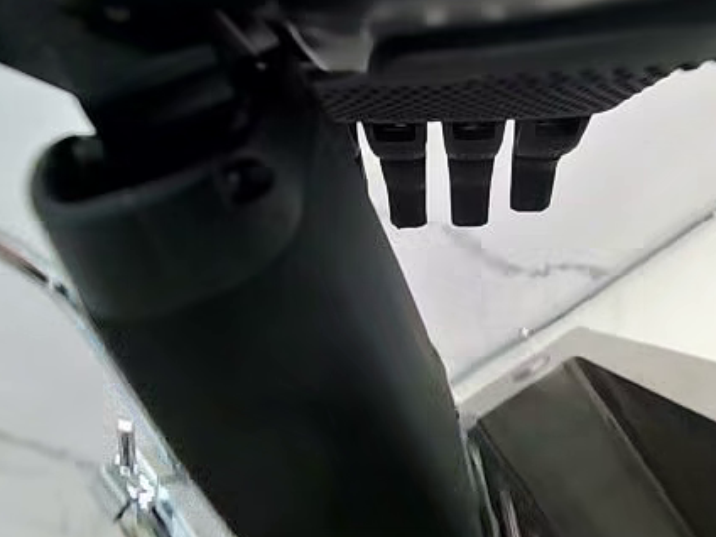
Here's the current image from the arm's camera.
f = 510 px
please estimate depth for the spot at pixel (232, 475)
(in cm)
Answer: 6.5 centimeters
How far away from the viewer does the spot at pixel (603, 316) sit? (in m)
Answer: 0.389 meters
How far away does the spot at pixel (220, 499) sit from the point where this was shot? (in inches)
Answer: 2.7 inches
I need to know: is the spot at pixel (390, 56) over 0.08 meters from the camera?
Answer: no
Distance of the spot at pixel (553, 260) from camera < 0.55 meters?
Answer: yes
